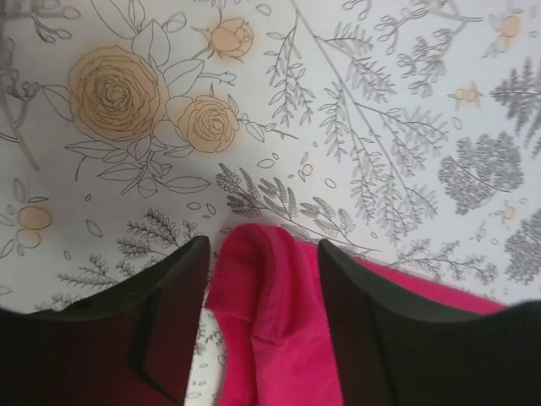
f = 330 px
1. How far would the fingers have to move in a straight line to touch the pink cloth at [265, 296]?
It's 2.9 centimeters.
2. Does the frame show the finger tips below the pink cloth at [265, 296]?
No.
